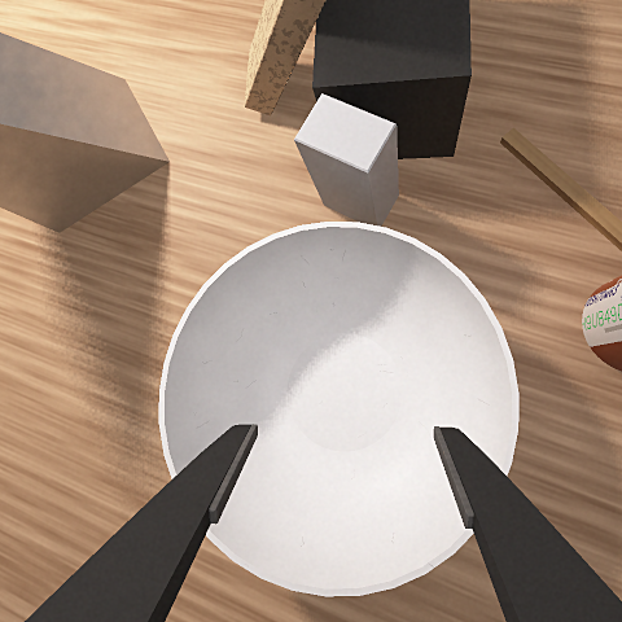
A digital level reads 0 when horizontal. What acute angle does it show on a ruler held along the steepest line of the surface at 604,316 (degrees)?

89 degrees.

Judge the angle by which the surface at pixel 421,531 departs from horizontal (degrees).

64 degrees.

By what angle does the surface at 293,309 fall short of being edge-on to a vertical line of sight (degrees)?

54 degrees.

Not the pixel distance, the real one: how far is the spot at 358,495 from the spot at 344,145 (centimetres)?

18.5 centimetres.

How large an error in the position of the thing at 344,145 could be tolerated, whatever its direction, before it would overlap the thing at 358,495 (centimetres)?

1.7 centimetres.

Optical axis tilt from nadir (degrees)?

17 degrees.

